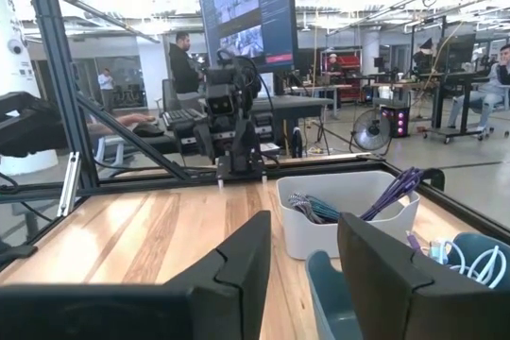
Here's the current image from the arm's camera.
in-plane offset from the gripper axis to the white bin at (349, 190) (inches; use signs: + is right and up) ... 4.5, -6.4
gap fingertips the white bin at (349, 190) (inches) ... 17.3
